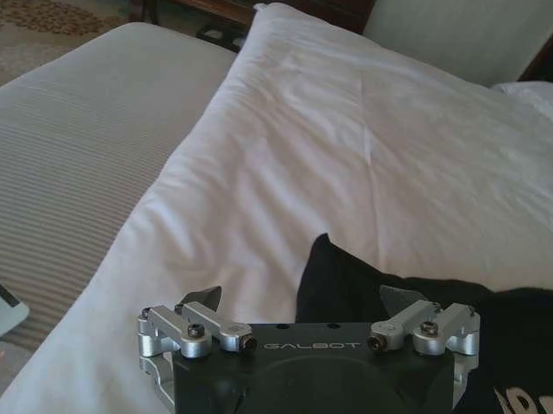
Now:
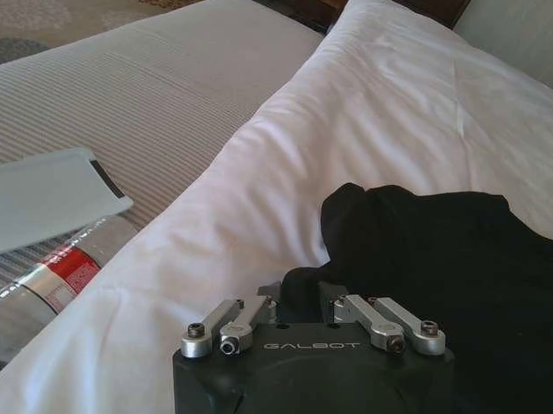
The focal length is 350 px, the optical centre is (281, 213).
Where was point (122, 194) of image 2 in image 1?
[17, 301]
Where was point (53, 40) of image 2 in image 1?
out of view
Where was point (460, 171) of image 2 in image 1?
[365, 212]
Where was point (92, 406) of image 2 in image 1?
out of view
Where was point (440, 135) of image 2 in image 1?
[345, 171]
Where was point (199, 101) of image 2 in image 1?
[104, 161]
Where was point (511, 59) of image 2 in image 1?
[426, 41]
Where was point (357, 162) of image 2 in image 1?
[258, 229]
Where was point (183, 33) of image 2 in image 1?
[79, 80]
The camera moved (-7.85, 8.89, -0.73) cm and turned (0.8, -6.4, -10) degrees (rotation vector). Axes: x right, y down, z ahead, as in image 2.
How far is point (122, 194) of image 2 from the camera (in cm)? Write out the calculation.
Same point in image 1: (17, 301)
Lens distortion: small
With the camera's turn undone = (17, 301) rotated by (-0.8, 6.4, 10) degrees = (63, 259)
Parallax in y = 259 − 194 = 65 px
Pixels from centre = 259 − 213 = 46 px
Depth = (focal length × move down − pixels from centre × move ahead) / parallax = (350 × 8.89 − 46 × (-0.73)) / 65 = (3111.5 − (-33.58)) / 65 = 3145.08 / 65 = 48.4 cm
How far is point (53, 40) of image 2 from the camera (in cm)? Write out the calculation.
Same point in image 1: out of view, so can't triangulate
Estimated depth ≈ 152.0 cm
